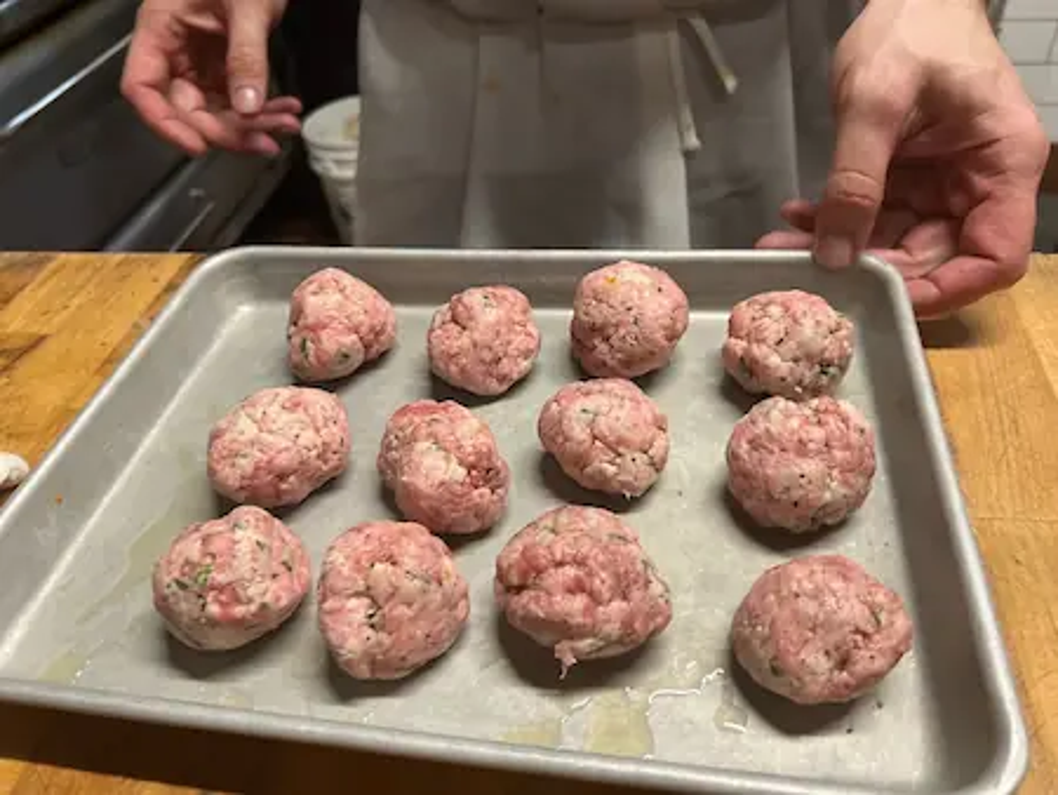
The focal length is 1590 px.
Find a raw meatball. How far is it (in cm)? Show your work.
Location: (819, 631)
Edges: (732, 631), (911, 629)
Apparent span = √((911 − 732)² + (631 − 629)²) = 179 px
True span ≈ 5.9 cm
Distance = focal length × true span ÷ apparent span = 1590 × 5.9 ÷ 179 = 52.4 cm
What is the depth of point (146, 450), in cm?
64.7
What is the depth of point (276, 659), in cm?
55.8
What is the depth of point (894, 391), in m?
0.635
